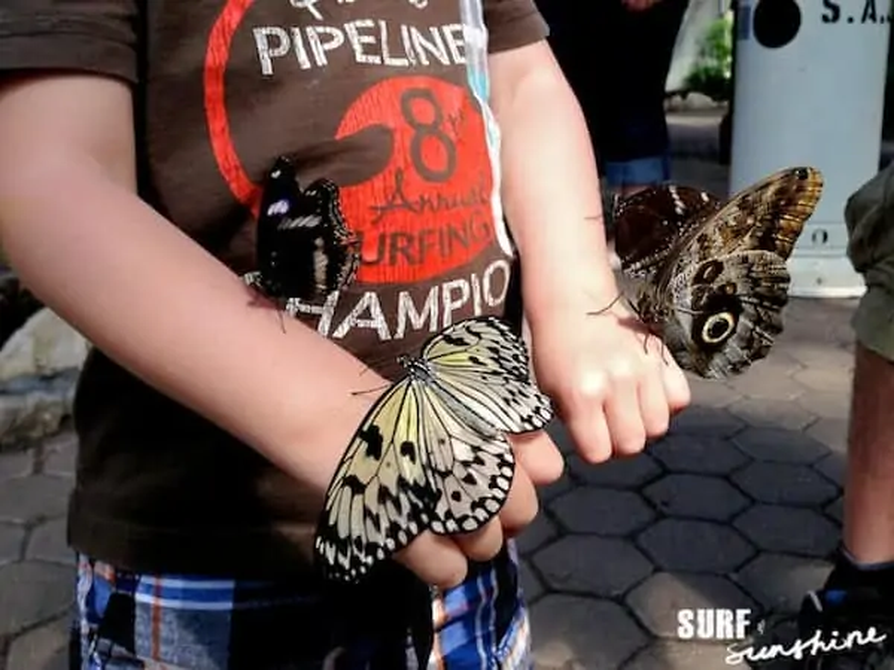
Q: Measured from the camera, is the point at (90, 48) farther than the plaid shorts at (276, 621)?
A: no
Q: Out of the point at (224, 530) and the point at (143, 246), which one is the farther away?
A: the point at (224, 530)
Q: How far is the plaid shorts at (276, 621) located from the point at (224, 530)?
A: 2.6 inches
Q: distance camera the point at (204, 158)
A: 37.3 inches
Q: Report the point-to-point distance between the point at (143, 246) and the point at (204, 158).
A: 5.1 inches
